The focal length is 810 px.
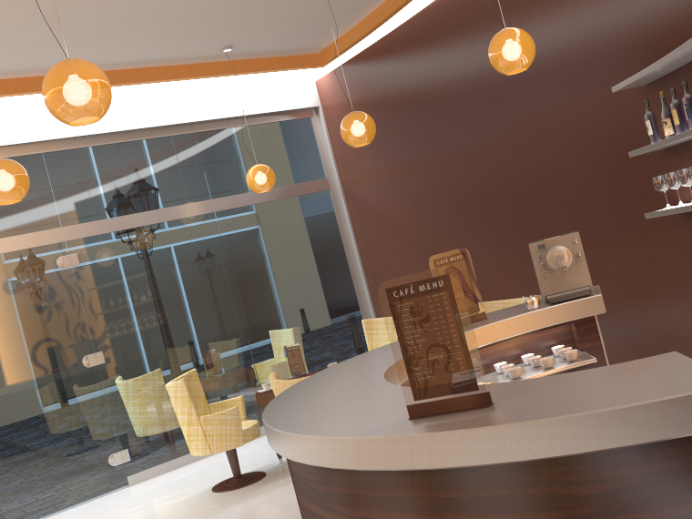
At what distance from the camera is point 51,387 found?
7.70 metres

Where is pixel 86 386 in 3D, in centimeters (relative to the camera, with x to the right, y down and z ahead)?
(-253, 124, 787)

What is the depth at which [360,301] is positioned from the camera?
9.71 meters

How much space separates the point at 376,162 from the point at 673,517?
24.1 ft

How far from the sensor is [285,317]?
30.0 ft

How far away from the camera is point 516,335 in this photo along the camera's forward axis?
4.22 meters

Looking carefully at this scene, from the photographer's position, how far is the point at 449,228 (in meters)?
8.27

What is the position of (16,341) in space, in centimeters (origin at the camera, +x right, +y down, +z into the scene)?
(-309, 77, 759)

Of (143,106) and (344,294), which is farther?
(344,294)

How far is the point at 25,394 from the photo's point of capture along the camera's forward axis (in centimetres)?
756

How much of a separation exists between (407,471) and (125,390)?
6.30m

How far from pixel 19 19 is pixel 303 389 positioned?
418cm

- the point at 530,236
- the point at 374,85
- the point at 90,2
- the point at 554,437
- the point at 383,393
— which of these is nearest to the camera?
the point at 554,437

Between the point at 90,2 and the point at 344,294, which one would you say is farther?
the point at 344,294

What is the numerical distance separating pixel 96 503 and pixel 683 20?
20.9 feet

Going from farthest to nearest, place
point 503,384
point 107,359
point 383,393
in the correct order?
point 107,359, point 383,393, point 503,384

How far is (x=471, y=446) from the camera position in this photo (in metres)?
2.07

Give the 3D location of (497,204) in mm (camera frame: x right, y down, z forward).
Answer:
(1419, -515, 7554)

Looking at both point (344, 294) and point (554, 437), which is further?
point (344, 294)

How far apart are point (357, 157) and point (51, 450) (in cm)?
451

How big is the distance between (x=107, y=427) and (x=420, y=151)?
419 centimetres

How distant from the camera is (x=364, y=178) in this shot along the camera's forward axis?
30.5ft

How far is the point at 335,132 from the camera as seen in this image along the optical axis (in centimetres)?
960
